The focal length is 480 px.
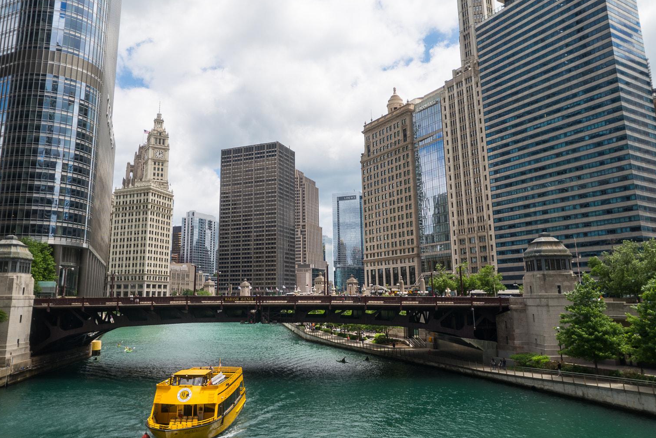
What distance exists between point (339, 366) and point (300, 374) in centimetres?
882

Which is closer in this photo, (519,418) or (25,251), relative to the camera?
(519,418)

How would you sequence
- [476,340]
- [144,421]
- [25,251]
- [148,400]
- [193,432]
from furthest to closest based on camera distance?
[476,340] → [25,251] → [148,400] → [144,421] → [193,432]

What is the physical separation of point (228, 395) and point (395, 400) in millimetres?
19881

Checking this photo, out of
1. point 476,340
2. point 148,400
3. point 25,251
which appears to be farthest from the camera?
point 476,340

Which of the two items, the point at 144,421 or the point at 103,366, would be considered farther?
the point at 103,366

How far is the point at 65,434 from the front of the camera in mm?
37070

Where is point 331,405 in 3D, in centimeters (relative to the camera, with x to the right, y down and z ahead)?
(14, 1859, 4932)

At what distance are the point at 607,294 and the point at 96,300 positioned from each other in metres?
76.6

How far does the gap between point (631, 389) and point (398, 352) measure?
39986 millimetres

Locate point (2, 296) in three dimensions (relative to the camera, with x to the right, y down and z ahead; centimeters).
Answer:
(-3930, 933, 5494)

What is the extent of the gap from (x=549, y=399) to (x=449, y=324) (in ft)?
71.4

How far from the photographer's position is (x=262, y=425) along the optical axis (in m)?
41.4

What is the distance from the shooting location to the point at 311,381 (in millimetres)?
61612

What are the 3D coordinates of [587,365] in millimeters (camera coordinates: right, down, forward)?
(28637, 16048, 56888)

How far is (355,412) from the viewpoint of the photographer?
46694 millimetres

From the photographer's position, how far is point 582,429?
132ft

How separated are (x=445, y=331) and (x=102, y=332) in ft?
166

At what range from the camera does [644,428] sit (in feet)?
132

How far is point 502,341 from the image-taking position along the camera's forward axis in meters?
67.1

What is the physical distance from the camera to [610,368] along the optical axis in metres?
54.7

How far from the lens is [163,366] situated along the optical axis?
7016 cm

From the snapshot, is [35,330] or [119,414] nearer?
[119,414]
